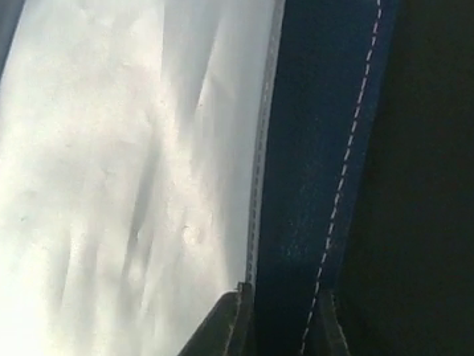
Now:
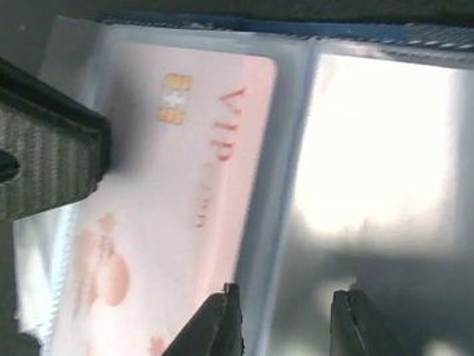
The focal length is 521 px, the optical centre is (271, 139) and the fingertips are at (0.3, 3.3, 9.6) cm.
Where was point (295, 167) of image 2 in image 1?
[15, 52]
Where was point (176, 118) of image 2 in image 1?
out of view
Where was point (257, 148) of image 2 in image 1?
out of view
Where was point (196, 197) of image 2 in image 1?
out of view
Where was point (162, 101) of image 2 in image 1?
out of view
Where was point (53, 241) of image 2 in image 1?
out of view
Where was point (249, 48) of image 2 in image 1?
out of view
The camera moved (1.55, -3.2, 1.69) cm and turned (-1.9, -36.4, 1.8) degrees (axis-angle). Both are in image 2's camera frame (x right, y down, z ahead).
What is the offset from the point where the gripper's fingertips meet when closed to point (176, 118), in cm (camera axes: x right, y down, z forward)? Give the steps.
In image 1: out of view, so can't triangulate
Depth ≈ 11.6 cm
Right of the camera = (x − centre x) × depth / focal length = (176 − 271) × 11.6 / 521 = -2.1 cm
Down from the camera = (y − centre y) × depth / focal length = (118 − 139) × 11.6 / 521 = -0.5 cm
Offset = (right, down, depth) − fingertips = (-2.1, -0.5, 11.6) − (0.3, 3.3, 9.6) = (-2.4, -3.8, 2.0) cm
Between the fingers? no
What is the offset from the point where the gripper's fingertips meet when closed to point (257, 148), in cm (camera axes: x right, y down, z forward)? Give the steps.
In image 1: out of view, so can't triangulate
Depth ≈ 10.3 cm
Right of the camera = (x − centre x) × depth / focal length = (257 − 271) × 10.3 / 521 = -0.3 cm
Down from the camera = (y − centre y) × depth / focal length = (148 − 139) × 10.3 / 521 = 0.2 cm
Offset = (right, down, depth) − fingertips = (-0.3, 0.2, 10.3) − (0.3, 3.3, 9.6) = (-0.6, -3.1, 0.7) cm
Between the fingers? no
